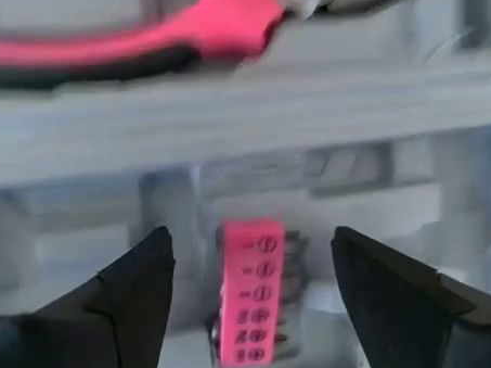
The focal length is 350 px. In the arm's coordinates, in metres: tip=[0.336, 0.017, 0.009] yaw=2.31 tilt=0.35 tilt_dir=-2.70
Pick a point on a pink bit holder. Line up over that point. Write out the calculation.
Pink bit holder: pixel (249, 282)
Where the gripper would land: (257, 249)
Gap right in the picture ≈ -0.004 m
Gap up in the picture ≈ -0.009 m
Picture right, in the arm's axes = (cos(yaw), sin(yaw)) = (cos(2.31), sin(2.31)) = (-0.674, 0.739)
Picture up, in the arm's axes = (-sin(yaw), cos(yaw)) = (-0.739, -0.674)
Move = gap right * picture right + gap up * picture up = -0.004 * (-0.674, 0.739) + (-0.009) * (-0.739, -0.674) = (0.009, 0.003) m
Target = tip + move = (0.336, 0.017) + (0.009, 0.003) = (0.345, 0.020) m
Length of the move = sqrt(0.009^2 + 0.003^2) = 0.009 m
Already lined up (within 0.02 m)? 0.009 < 0.02, so yes
